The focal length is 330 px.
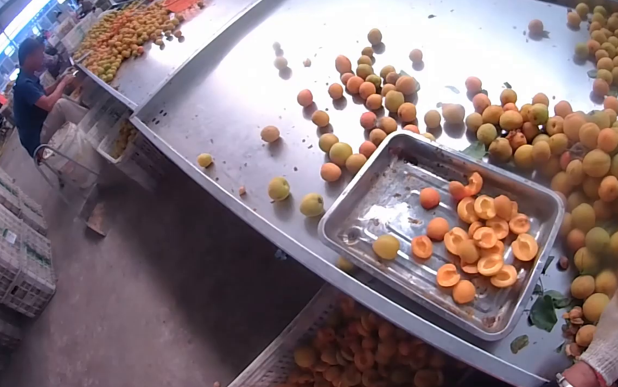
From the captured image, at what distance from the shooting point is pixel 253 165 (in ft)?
2.554

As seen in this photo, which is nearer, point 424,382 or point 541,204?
point 541,204

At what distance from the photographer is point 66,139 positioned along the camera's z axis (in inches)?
66.04

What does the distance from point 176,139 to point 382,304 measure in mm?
815

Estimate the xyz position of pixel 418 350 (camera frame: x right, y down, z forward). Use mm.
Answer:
(205, 314, 579)

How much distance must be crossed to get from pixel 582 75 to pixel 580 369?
0.648m

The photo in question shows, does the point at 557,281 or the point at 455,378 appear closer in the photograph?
the point at 557,281

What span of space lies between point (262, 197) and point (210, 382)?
70.2 centimetres

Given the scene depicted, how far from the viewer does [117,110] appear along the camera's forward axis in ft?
5.636

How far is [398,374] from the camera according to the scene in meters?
0.586

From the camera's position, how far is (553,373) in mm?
332

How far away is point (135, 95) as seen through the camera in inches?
51.60

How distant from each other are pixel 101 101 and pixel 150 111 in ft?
3.895

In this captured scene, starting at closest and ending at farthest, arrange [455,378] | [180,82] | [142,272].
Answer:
[455,378] → [180,82] → [142,272]

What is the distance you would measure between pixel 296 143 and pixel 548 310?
2.021 ft

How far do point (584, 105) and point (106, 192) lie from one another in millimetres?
2167

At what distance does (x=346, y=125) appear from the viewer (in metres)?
0.757

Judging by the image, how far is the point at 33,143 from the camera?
180.1 centimetres

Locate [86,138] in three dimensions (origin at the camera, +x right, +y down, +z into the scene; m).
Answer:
(-1.370, -0.290, 1.695)

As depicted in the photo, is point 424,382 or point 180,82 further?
point 180,82

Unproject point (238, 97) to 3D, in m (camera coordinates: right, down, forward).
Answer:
(-0.215, -0.285, 0.963)

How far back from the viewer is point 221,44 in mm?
1176

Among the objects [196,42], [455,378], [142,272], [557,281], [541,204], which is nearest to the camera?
[557,281]
